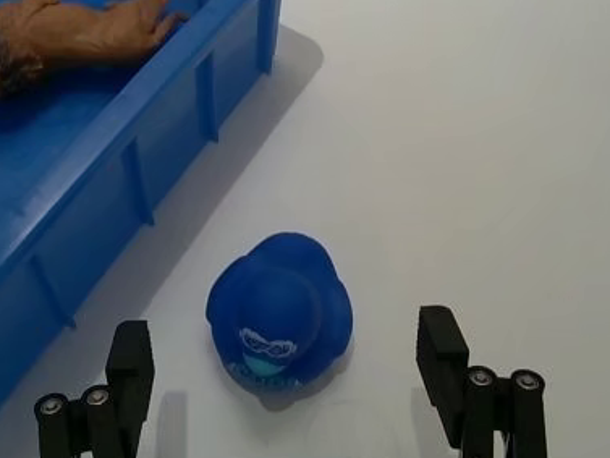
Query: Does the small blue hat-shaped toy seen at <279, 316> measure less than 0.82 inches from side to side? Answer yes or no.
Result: No.
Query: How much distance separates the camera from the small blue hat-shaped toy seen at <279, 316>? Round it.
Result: Approximately 7 inches.
